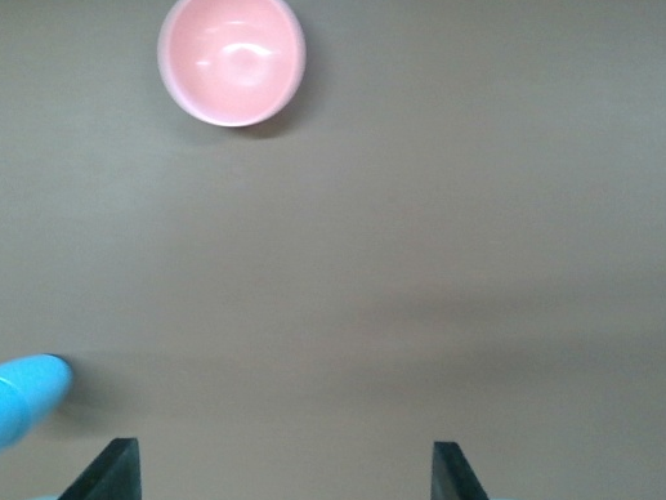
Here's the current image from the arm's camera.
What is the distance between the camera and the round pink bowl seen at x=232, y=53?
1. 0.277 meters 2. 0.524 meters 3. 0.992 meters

2.

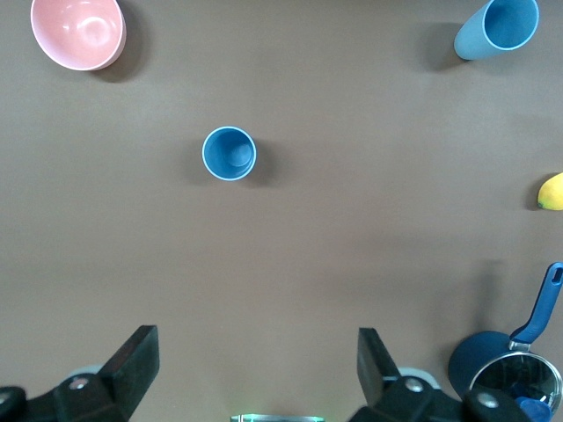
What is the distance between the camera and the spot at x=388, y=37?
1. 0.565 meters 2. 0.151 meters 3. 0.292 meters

1.

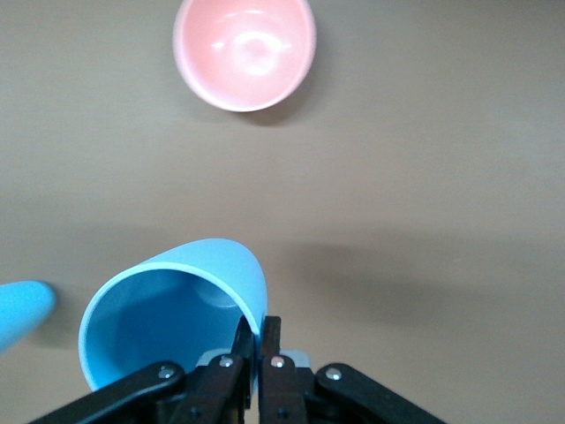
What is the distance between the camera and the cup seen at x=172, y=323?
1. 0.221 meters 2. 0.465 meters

1.

